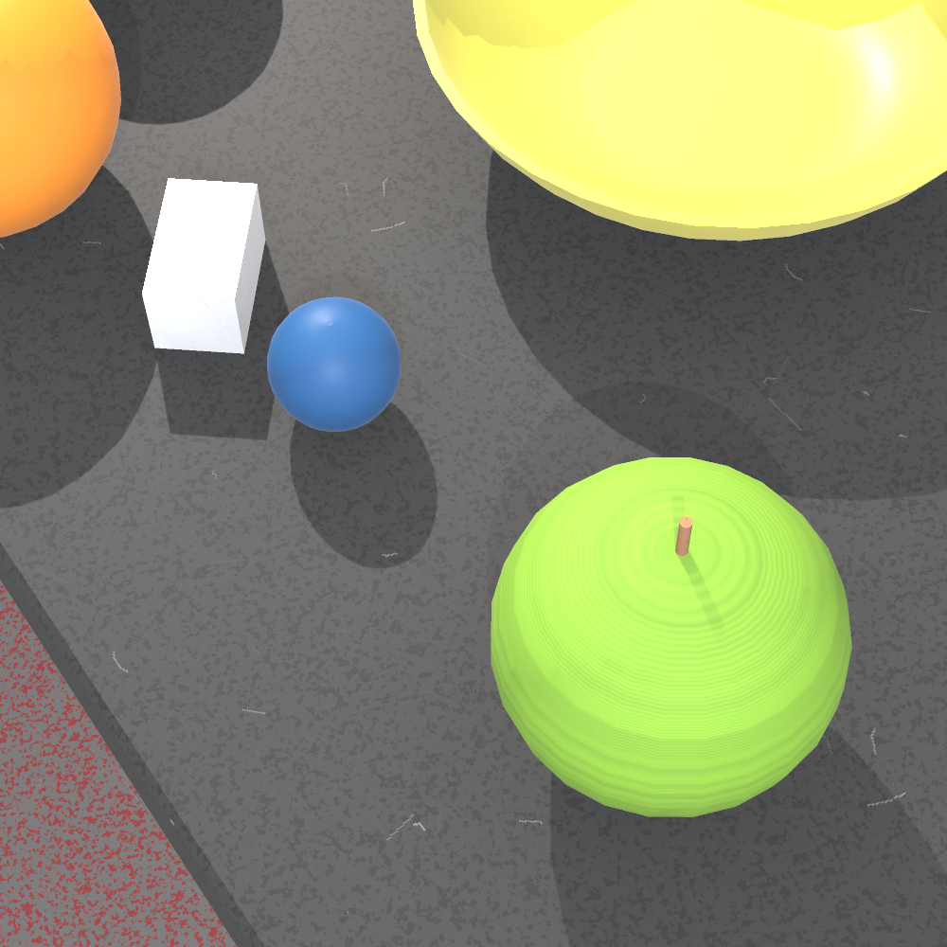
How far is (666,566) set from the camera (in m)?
0.38

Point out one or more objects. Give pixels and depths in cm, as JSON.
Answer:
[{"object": "ball", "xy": [334, 364], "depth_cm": 45.1}]

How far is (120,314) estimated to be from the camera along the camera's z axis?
1.624 feet

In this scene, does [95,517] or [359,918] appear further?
[95,517]

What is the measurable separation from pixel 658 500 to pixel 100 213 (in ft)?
0.65

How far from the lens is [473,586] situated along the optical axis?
1.481 feet

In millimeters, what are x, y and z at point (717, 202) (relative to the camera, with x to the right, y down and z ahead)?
(62, -70, 508)

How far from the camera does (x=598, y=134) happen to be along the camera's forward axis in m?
0.52

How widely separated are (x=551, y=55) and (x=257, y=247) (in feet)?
0.34

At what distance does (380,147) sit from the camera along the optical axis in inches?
20.67

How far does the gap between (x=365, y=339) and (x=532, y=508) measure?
5.5 centimetres

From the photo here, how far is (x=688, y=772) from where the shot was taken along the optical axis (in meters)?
0.38

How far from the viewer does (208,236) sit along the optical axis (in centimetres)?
48.1

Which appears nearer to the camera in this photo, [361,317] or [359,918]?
[359,918]

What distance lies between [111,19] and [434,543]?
0.637 ft

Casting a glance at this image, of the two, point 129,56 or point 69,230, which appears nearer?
point 69,230

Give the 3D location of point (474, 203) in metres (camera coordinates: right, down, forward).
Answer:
(0.000, -0.070, 0.514)

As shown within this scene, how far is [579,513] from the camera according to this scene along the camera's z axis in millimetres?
389
